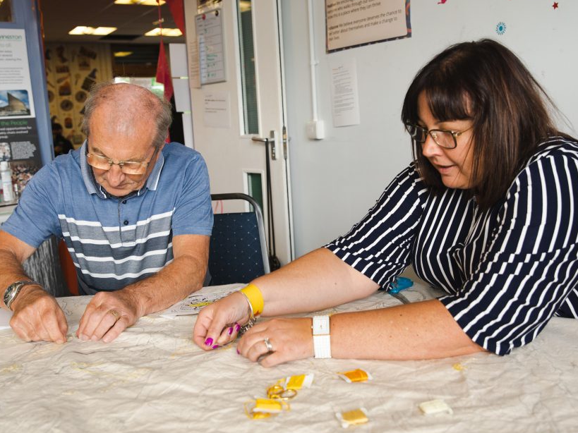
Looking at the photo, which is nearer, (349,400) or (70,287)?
(349,400)

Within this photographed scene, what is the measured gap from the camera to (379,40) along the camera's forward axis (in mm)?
3173

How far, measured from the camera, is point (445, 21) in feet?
9.18

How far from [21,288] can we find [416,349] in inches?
40.1

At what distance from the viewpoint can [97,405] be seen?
3.23ft

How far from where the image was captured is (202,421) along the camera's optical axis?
35.8 inches

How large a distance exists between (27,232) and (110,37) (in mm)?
10121

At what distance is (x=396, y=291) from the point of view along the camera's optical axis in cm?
155

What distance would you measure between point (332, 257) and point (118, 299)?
0.54 meters

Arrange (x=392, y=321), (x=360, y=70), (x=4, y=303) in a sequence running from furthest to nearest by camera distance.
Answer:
(x=360, y=70), (x=4, y=303), (x=392, y=321)

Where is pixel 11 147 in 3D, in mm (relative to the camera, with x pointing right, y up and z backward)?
(-1769, 444, -3750)

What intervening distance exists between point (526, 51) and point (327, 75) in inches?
52.9

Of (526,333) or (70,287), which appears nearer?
(526,333)

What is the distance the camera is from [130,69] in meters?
11.9

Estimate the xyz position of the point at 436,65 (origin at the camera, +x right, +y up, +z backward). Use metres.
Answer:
(0.32, 0.33, -1.26)

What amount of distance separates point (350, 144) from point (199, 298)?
6.82ft

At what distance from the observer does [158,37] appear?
11076 millimetres

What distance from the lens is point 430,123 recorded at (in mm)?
1274

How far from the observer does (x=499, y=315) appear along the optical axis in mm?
1083

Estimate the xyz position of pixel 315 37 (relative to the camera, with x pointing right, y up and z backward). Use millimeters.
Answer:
(166, 1106, -3589)

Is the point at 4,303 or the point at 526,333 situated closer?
the point at 526,333

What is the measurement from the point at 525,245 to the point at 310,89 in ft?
9.03

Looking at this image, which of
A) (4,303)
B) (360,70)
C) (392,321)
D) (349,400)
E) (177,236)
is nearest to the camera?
(349,400)
